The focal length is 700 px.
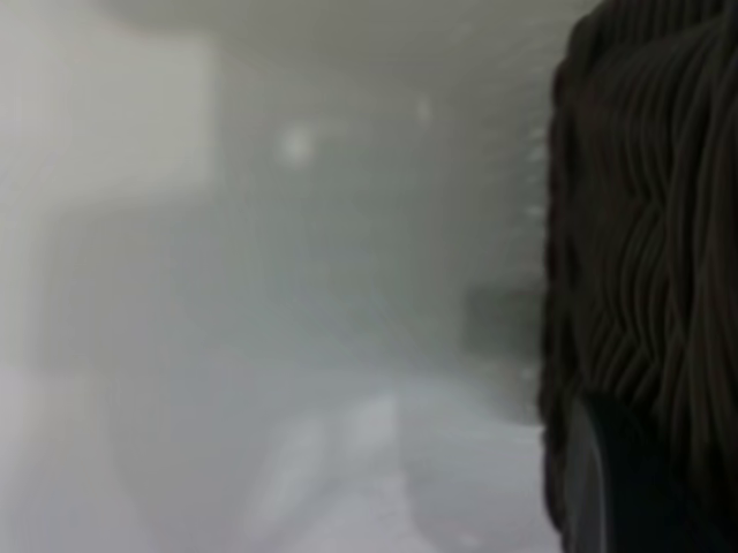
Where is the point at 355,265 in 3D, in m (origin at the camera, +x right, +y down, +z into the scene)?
(-0.006, -0.005, 0.196)

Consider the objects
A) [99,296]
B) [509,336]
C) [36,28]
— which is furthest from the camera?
[509,336]

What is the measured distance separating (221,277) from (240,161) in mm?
31

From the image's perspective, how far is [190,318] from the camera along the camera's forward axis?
7.56 inches

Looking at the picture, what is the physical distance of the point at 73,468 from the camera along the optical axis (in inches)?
7.79

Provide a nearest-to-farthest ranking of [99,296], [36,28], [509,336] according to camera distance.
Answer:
1. [36,28]
2. [99,296]
3. [509,336]

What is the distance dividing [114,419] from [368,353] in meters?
0.073

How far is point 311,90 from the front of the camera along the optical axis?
0.591 ft

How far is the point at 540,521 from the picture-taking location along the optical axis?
0.234m

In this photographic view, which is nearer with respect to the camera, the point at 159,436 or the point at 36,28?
the point at 36,28

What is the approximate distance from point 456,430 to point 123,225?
114 mm

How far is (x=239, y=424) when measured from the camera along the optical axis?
0.204m

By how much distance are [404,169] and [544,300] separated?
59 mm

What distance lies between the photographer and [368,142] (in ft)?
0.613

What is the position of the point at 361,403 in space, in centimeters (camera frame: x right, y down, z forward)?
(-0.5, 3.5, 21.0)

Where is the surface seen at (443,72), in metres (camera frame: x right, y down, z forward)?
(0.017, -0.056, 0.185)

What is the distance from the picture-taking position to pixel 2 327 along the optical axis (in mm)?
183

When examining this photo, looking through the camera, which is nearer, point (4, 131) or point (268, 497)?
point (4, 131)

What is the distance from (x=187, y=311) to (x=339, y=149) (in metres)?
0.060

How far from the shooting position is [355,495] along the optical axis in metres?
0.219

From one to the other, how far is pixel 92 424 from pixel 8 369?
0.086 feet

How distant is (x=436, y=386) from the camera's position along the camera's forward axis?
0.213 meters

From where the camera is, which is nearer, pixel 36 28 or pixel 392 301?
pixel 36 28
